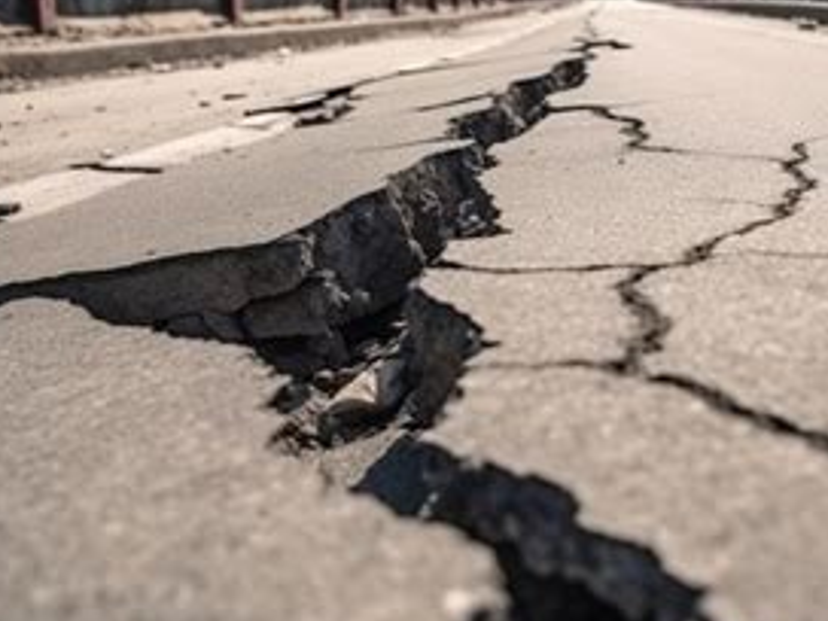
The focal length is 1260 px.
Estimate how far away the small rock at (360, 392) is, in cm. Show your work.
Edge pixels: (329, 415), (404, 361)
Real size ≈ 16.4 cm
Apparent size = √((404 - 329)² + (415 - 361)²) = 92 px
Distance from the camera = focal length × real size / apparent size = 1260 × 16.4 / 92 = 224.6 cm
